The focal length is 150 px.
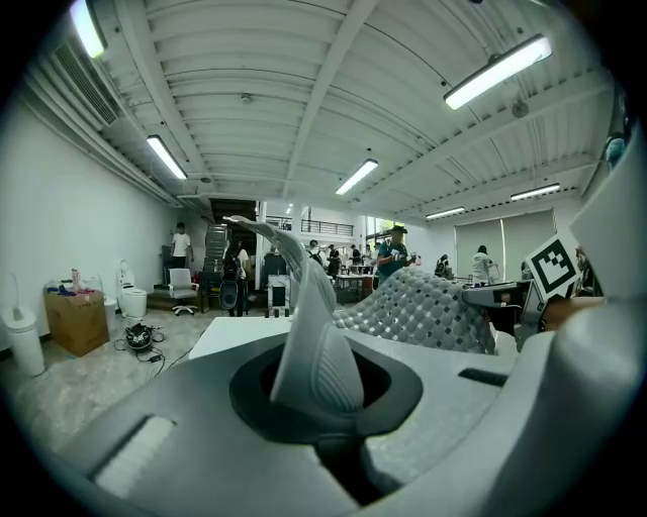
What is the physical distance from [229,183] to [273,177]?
110.0 centimetres

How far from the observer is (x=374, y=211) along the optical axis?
162.55 inches

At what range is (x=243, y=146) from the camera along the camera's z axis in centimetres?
180.8

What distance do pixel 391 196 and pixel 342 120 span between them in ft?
8.01

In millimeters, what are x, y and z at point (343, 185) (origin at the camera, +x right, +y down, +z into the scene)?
(397, -1222, 2492)

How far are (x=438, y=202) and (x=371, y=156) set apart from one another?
2.57 m

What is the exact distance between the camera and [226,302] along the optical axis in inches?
86.03

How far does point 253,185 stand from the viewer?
3007 millimetres

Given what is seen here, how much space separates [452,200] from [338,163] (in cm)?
298.4

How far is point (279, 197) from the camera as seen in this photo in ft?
10.88

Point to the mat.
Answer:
(423, 309)

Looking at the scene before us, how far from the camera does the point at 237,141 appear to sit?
168.6 centimetres

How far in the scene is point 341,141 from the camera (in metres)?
1.79

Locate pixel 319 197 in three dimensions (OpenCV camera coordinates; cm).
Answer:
(-0.8, -145.1, 365.6)

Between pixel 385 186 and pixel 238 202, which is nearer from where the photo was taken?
pixel 385 186

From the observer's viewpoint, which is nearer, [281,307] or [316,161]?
[316,161]

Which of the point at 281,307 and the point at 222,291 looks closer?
the point at 222,291

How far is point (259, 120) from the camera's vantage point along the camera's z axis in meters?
1.38
